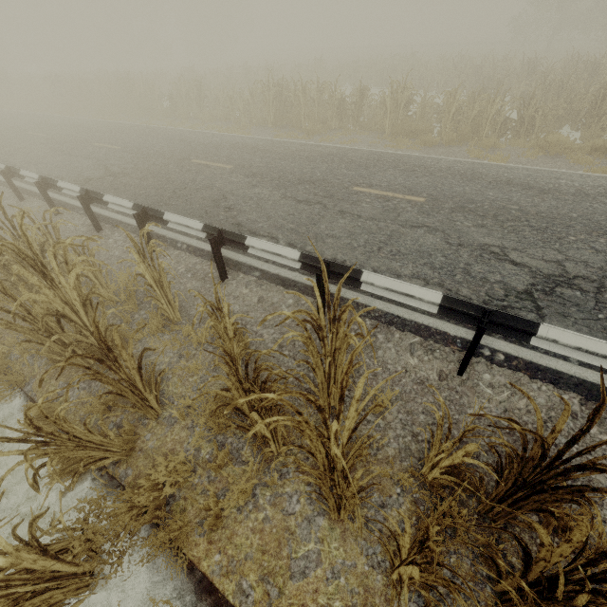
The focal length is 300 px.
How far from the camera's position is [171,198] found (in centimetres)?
793

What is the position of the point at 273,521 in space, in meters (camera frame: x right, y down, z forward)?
(-0.27, 1.99, 2.78)

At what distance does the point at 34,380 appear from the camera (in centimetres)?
425

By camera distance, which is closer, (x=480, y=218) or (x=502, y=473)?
(x=502, y=473)

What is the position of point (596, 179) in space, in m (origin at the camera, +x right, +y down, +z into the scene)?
(7.18, -3.04, 7.45)

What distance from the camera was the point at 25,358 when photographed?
141 inches

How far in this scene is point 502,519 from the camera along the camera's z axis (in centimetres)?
254

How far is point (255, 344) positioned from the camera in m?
4.36

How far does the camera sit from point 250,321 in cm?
470

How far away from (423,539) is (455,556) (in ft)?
4.42

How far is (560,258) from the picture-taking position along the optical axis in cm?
502

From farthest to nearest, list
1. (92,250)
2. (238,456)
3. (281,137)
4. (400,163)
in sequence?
(281,137) > (400,163) > (92,250) > (238,456)

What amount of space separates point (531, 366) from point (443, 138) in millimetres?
10673

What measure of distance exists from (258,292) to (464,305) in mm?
3128

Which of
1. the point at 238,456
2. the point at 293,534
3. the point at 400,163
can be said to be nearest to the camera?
the point at 293,534

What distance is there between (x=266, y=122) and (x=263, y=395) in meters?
16.0

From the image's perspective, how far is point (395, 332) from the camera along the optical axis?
4.32m

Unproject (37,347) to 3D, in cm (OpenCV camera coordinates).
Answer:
(-402, 67, 459)

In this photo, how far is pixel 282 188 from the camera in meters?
7.91

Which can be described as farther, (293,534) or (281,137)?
(281,137)

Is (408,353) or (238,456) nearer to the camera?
(238,456)
